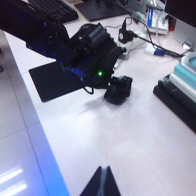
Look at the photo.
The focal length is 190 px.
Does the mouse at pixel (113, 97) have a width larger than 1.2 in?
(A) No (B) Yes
(B) Yes
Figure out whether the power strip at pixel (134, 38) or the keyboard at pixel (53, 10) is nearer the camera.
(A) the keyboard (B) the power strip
(B) the power strip
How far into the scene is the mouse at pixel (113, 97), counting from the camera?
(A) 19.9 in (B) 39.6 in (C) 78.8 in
(A) 19.9 in
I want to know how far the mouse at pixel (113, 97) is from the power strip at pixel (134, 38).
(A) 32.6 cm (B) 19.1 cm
(A) 32.6 cm
